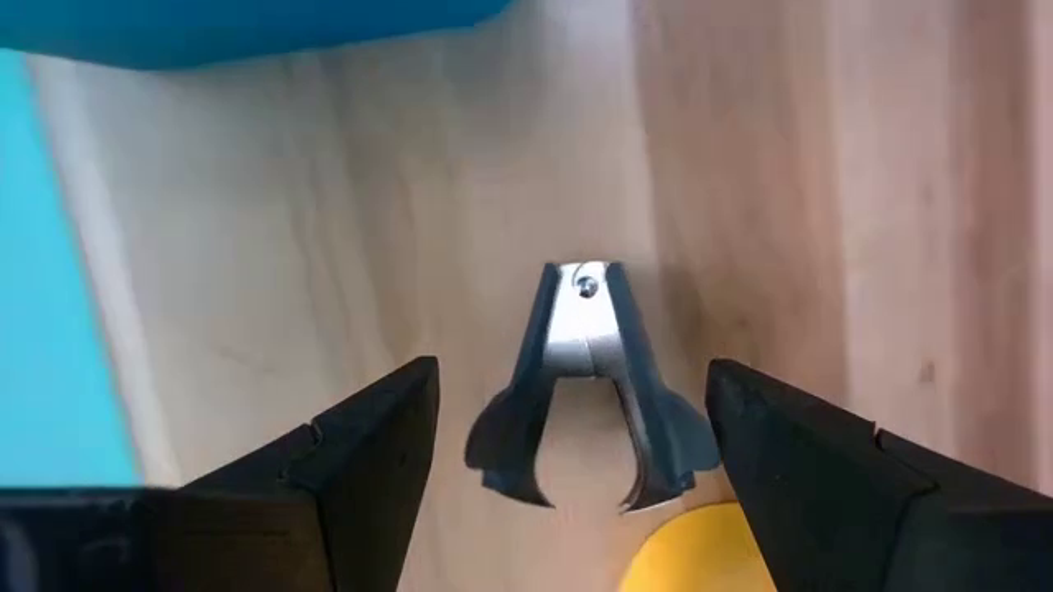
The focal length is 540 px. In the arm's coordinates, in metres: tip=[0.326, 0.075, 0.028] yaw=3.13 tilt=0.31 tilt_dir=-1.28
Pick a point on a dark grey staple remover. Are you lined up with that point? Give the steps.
Dark grey staple remover: pixel (586, 336)
Where the gripper would land: (579, 384)
Gap right in the picture ≈ 0.001 m
Gap up in the picture ≈ 0.011 m
Picture right, in the arm's axes = (cos(yaw), sin(yaw)) = (cos(3.13), sin(3.13)) = (-1.000, 0.012)
Picture up, in the arm's axes = (-sin(yaw), cos(yaw)) = (-0.012, -1.000)
Move = gap right · picture right + gap up · picture up = 0.001 · (-1.000, 0.012) + 0.011 · (-0.012, -1.000) = (-0.001, -0.011) m
New position = tip + move = (0.326, 0.075) + (-0.001, -0.011) = (0.325, 0.064) m
Length of the move = √((-0.001)² + (-0.011)²) = 0.011 m
Lined up (within 0.02 m)? 0.011 < 0.02, so yes
